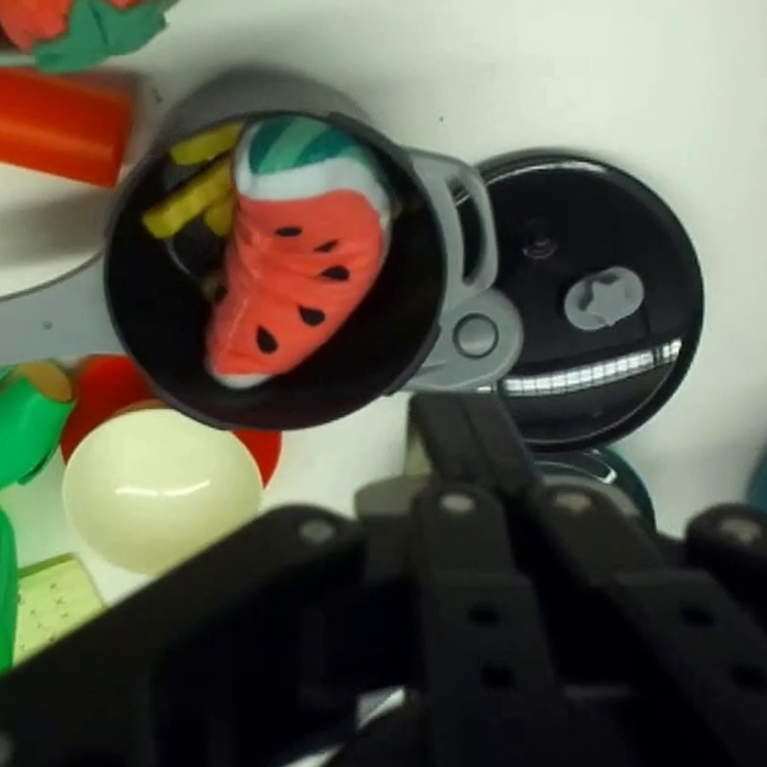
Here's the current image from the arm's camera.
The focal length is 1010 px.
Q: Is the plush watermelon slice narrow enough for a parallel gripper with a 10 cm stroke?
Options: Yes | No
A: Yes
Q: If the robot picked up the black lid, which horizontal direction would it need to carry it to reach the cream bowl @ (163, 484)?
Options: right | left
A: left
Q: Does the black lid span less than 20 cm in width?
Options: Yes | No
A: Yes
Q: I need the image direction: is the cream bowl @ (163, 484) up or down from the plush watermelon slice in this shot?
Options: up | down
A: down
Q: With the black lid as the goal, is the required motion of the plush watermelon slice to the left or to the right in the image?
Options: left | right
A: right
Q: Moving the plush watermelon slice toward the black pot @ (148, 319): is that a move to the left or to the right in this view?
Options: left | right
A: left
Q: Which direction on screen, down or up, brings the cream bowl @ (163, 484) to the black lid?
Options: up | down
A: up
